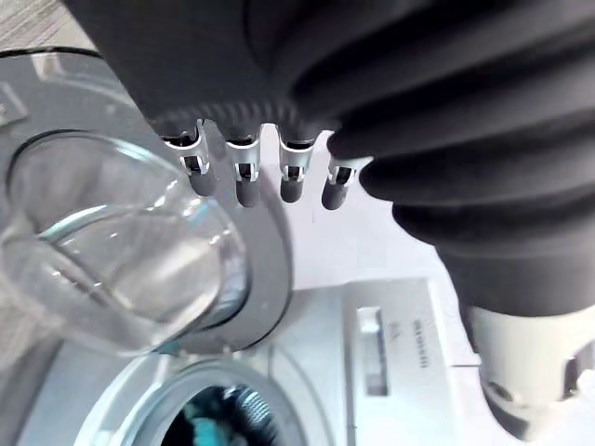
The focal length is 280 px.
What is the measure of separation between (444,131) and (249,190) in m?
0.12

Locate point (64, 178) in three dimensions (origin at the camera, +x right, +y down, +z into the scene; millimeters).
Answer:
(-231, -53, 274)

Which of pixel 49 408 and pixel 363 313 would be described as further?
pixel 49 408

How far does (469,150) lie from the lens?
7.0 cm

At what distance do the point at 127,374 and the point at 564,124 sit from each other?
651mm

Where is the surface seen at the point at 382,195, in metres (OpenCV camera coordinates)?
(0.026, -0.013, 0.094)

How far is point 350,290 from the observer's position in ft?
1.39

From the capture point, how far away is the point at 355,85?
62mm

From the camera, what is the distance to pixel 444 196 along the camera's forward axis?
0.08 metres

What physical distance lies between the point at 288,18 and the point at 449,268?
11.0 cm

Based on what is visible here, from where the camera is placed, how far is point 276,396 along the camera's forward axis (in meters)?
0.40

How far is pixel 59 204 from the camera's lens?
28.4 centimetres

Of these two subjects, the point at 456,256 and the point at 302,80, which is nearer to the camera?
the point at 302,80

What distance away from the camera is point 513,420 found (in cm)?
15.7

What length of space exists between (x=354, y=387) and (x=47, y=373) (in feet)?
2.11

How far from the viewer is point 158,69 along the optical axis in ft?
0.24

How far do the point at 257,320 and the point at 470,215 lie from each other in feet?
1.22

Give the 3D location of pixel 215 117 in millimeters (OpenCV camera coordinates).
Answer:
(-27, -36, 88)

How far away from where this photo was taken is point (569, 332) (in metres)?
0.11

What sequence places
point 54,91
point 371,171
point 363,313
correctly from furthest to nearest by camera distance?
point 363,313 → point 54,91 → point 371,171

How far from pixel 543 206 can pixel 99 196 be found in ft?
1.12

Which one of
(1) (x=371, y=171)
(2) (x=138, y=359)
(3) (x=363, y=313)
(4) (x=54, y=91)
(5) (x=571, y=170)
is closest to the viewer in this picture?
(5) (x=571, y=170)
